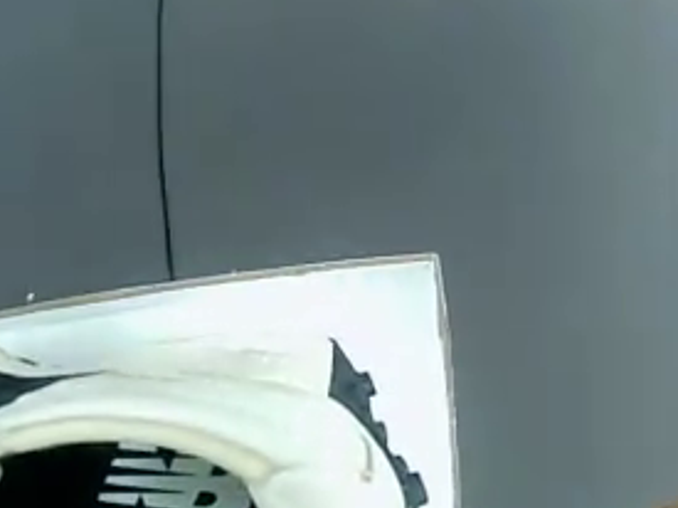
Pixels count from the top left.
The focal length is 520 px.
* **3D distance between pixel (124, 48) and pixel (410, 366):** 0.360 m.
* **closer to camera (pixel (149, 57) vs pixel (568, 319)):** Pixel (149, 57).
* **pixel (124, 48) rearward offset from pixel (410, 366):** 0.075 m.
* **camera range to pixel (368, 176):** 0.444 m.
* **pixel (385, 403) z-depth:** 0.330 m.
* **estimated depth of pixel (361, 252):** 0.437 m.
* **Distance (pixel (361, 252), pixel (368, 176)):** 0.067 m.
